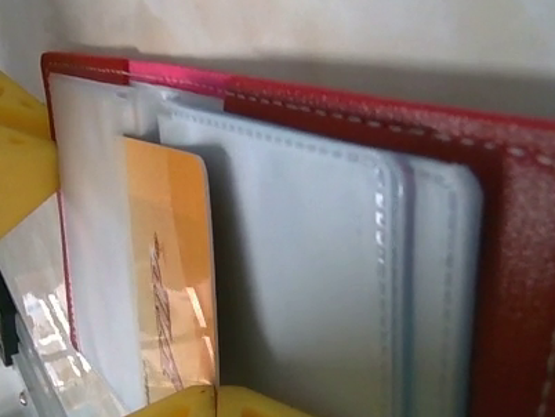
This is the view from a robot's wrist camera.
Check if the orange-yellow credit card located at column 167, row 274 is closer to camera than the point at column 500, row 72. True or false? false
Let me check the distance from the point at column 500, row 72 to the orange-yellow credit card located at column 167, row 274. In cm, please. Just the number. 7.7
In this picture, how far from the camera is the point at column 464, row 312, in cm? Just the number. 6.9
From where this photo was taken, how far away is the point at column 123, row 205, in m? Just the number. 0.127
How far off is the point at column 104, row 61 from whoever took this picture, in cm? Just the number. 12.6
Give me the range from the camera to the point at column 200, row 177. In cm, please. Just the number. 9.6
